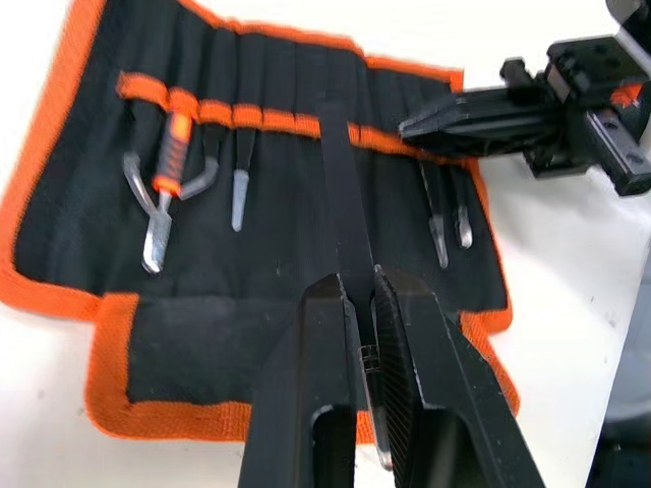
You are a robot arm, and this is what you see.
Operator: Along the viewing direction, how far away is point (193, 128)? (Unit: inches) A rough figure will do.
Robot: Maybe 7 inches.
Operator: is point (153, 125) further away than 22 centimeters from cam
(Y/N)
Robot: N.
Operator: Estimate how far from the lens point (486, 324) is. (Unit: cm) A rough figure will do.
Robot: Roughly 18 centimeters from the viewpoint.
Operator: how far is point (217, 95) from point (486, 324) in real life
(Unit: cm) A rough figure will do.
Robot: Straight line: 16 centimeters.
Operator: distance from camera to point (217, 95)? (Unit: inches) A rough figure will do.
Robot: 7 inches or so.
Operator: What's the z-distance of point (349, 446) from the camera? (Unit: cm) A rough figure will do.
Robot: The camera is 6 centimeters from point (349, 446).
